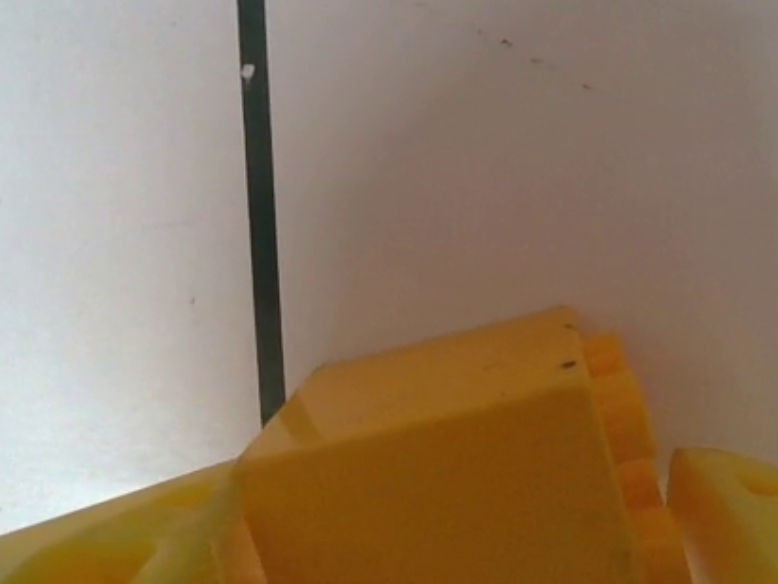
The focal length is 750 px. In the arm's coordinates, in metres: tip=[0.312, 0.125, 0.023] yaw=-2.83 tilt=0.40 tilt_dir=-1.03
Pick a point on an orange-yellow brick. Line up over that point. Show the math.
Orange-yellow brick: pixel (437, 513)
Going straight down, the gripper lands at: (471, 493)
Offset right in the image: about -0.002 m
Offset up in the image: about 0.006 m (measured in the arm's xy plane; from this camera angle, the point appears below the landing spot)
Image right, in the arm's axes = (cos(yaw), sin(yaw)) = (cos(-2.83), sin(-2.83)) = (-0.952, -0.307)
Image up, in the arm's axes = (-sin(yaw), cos(yaw)) = (0.307, -0.952)
Move = offset right * image right + offset up * image up = -0.002 * (-0.952, -0.307) + 0.006 * (0.307, -0.952) = (0.004, -0.005) m
Target = tip + move = (0.312, 0.125) + (0.004, -0.005) = (0.316, 0.120) m
Distance to move = sqrt(0.004^2 + (-0.005)^2) = 0.006 m
Lined up before moving (within 0.02 m)? 0.006 < 0.02, so yes
